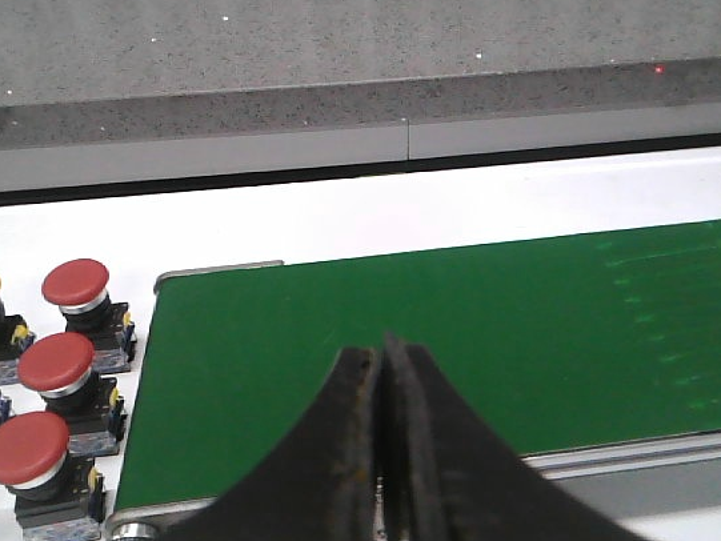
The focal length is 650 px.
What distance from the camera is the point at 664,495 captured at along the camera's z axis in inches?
13.33

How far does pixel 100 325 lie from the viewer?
41.9 centimetres

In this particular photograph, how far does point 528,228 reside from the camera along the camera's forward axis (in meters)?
0.530

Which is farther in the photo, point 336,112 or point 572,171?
point 572,171

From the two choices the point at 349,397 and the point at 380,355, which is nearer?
the point at 349,397

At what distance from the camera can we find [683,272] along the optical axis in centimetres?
38.7

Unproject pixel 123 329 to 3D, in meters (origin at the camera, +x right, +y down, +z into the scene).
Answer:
(-0.152, 0.038, 0.429)

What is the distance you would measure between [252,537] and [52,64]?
0.607 metres

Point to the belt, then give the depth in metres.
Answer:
[484, 348], 0.355 metres

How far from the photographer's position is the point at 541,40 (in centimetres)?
56.8

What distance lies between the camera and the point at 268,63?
0.559m

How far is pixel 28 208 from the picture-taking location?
0.583 metres

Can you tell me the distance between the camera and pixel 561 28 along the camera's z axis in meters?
0.582

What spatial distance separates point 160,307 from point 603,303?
0.257 metres

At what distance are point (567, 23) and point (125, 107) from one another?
15.63 inches

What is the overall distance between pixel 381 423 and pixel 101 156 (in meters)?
0.521

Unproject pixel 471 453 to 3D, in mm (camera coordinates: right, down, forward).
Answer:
(13, 22, 80)

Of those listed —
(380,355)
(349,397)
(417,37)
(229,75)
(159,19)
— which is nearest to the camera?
(349,397)
